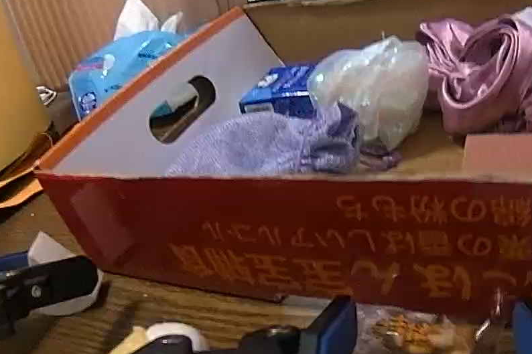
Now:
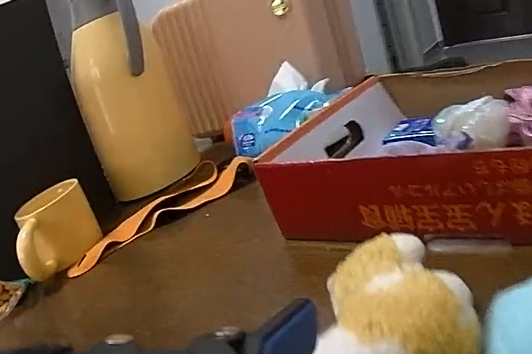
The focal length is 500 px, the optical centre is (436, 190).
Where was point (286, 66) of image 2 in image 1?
[133, 0]
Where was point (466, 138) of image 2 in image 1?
[347, 115]
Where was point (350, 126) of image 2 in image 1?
[196, 83]
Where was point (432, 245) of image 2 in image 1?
[289, 309]
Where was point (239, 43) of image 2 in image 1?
out of view
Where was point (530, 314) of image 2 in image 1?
out of view
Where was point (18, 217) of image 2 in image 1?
out of view
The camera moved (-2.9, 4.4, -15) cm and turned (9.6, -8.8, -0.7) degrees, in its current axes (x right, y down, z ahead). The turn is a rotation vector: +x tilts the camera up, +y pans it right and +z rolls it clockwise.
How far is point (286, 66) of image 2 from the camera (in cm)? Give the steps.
Match in image 1: (133, 0)
Lens distortion: too large to triangulate
Depth by eye ≈ 57.8 cm
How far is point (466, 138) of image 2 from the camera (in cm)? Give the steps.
Match in image 1: (347, 115)
Lens distortion: small
Corrected for the turn = (347, 115) rotated by (-9.6, 8.8, 0.7) degrees = (426, 199)
Shift in y = 199 − 138 = 61 px
Pixels from centre = 199 − 190 = 9 px
Depth = (focal length × move down − pixels from centre × move ahead) / shift = (500 × 4.4 − 9 × (-15)) / 61 = (2200 − (-135)) / 61 = 2335 / 61 = 38.3 cm
